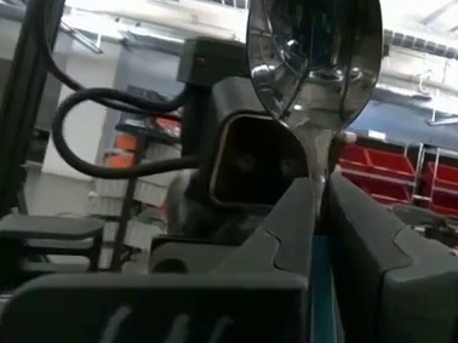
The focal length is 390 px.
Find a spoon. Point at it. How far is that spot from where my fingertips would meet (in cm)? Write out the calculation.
Where the fingertips would meet: at (312, 193), depth ≈ 10.9 cm
Spoon: at (315, 9), depth ≈ 10.9 cm
Ahead = object depth − fingertip depth = 10.9 − 10.9 = 0.0 cm
Right of the fingertips ≈ 0.1 cm
Down from the fingertips ≈ -5.1 cm
Distance = √(ahead² + right² + down²) = √(0.0² + 0.1² + (-5.1)²) = 5.1 cm
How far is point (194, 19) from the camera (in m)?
4.520
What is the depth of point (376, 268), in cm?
6.1
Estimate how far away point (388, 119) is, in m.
5.032
